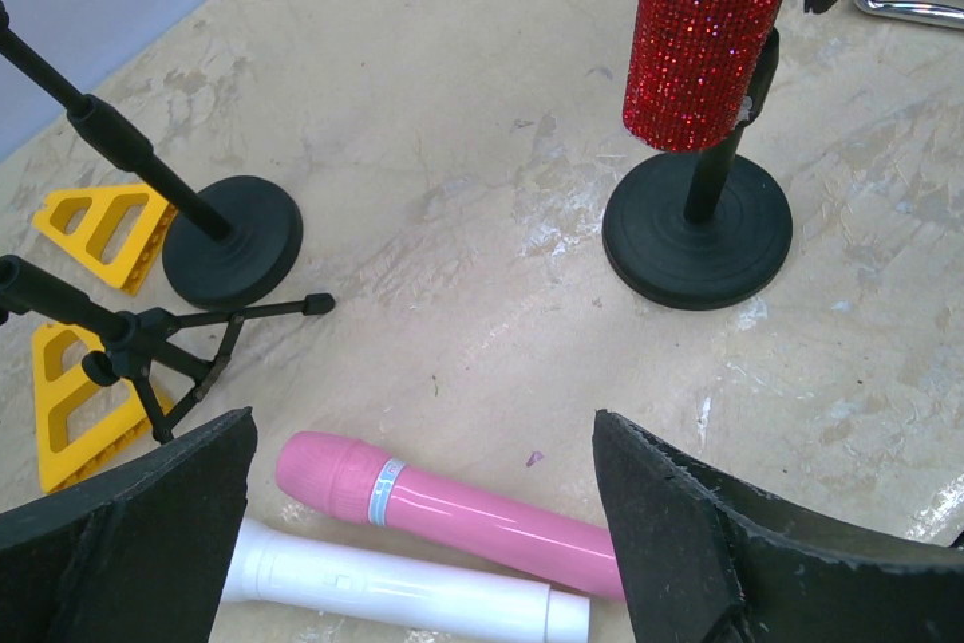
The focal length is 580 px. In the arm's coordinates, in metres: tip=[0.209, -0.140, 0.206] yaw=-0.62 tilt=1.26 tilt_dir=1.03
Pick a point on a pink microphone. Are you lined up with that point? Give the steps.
Pink microphone: at (467, 507)
Going straight down, the gripper lands at: (515, 500)
Offset right in the picture ~ -0.024 m
Offset up in the picture ~ -0.004 m
Picture right, in the arm's axes = (cos(yaw), sin(yaw)) = (cos(-0.62), sin(-0.62)) = (0.814, -0.581)
Picture up, in the arm's axes = (-sin(yaw), cos(yaw)) = (0.581, 0.814)
Move = offset right * picture right + offset up * picture up = -0.024 * (0.814, -0.581) + (-0.004) * (0.581, 0.814) = (-0.022, 0.011) m
New position = tip + move = (0.209, -0.140) + (-0.022, 0.011) = (0.187, -0.129) m
Length of the move = sqrt((-0.022)**2 + 0.011**2) = 0.025 m
Lined up (within 0.02 m)? 0.025 >= 0.02, so no
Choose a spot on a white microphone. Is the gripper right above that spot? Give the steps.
White microphone: at (394, 590)
Going straight down, the gripper lands at: (515, 500)
Offset right in the picture ~ -0.062 m
Offset up in the picture ~ -0.043 m
Picture right, in the arm's axes = (cos(yaw), sin(yaw)) = (cos(-0.62), sin(-0.62)) = (0.814, -0.581)
Picture up, in the arm's axes = (-sin(yaw), cos(yaw)) = (0.581, 0.814)
Move = offset right * picture right + offset up * picture up = -0.062 * (0.814, -0.581) + (-0.043) * (0.581, 0.814) = (-0.075, 0.001) m
New position = tip + move = (0.209, -0.140) + (-0.075, 0.001) = (0.134, -0.139) m
Length of the move = sqrt((-0.075)**2 + 0.001**2) = 0.075 m
Lined up (within 0.02 m)? 0.075 >= 0.02, so no
